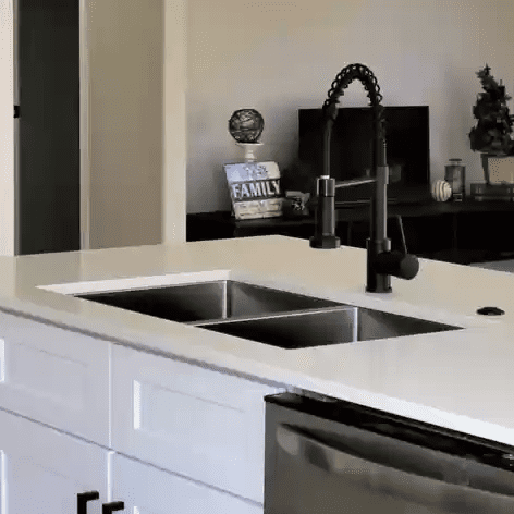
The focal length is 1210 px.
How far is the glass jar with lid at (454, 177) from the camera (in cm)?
713.3
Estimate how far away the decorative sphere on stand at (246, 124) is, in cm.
630.1
